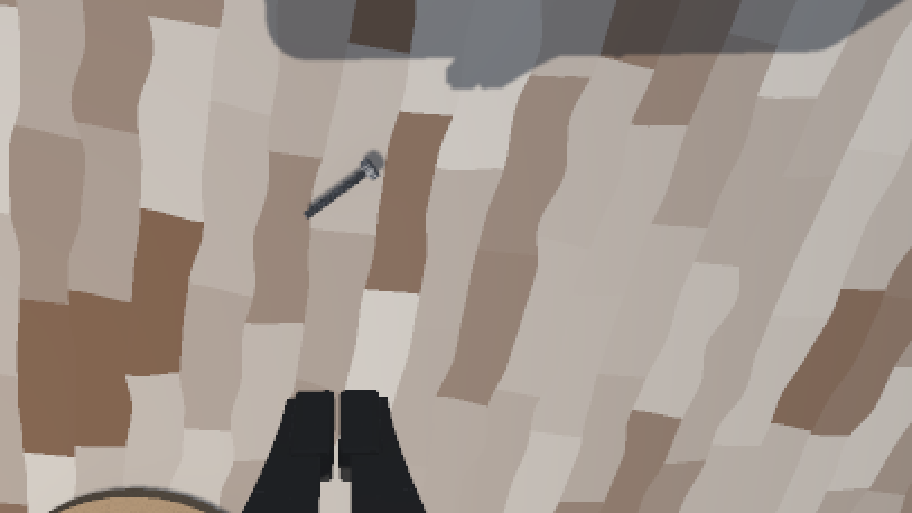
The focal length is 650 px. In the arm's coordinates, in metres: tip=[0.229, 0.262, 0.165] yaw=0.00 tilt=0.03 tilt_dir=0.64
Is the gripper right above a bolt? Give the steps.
Bolt: at (346, 187)
Spot straight below the gripper: (336, 194)
Offset right in the picture ≈ 0.003 m
Offset up in the picture ≈ 0.004 m
Picture right, in the arm's axes = (cos(yaw), sin(yaw)) = (cos(0.00), sin(0.00)) = (1.000, 0.000)
Picture up, in the arm's axes = (-sin(yaw), cos(yaw)) = (0.000, 1.000)
Move = offset right × picture right + offset up × picture up = 0.003 × (1.000, 0.000) + 0.004 × (0.000, 1.000) = (0.003, 0.004) m
Target = tip + move = (0.229, 0.262) + (0.003, 0.004) = (0.232, 0.266) m
Distance to move = √(0.003² + 0.004²) = 0.005 m
Lined up (within 0.02 m)? 0.005 < 0.02, so yes
